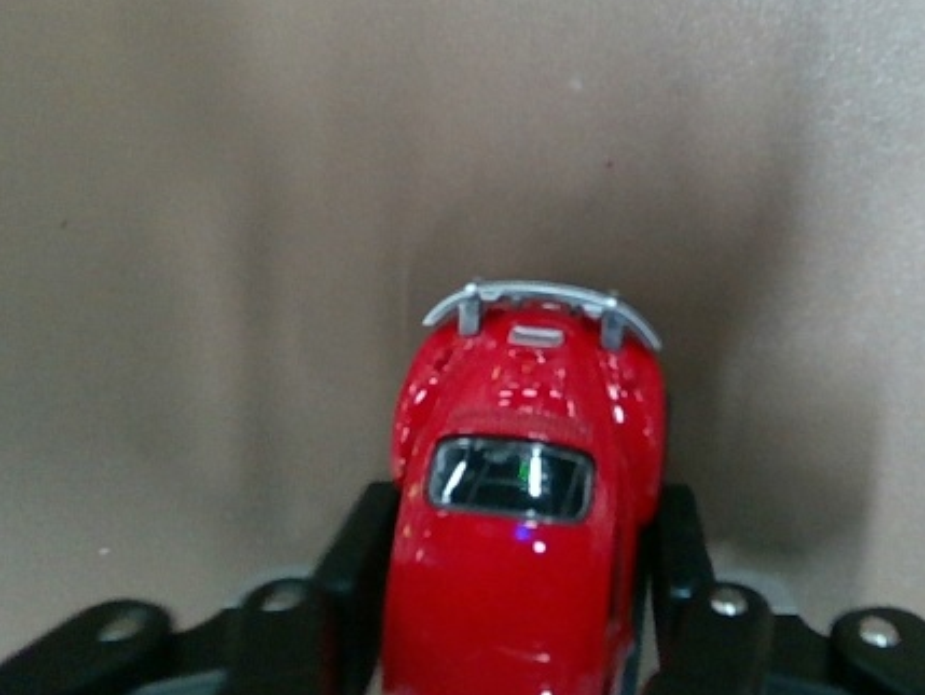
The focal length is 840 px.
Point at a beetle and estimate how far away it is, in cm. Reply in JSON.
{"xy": [529, 419], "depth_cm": 12.1}
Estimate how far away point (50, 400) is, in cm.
16.2
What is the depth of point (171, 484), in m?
0.162
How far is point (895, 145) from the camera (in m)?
0.138
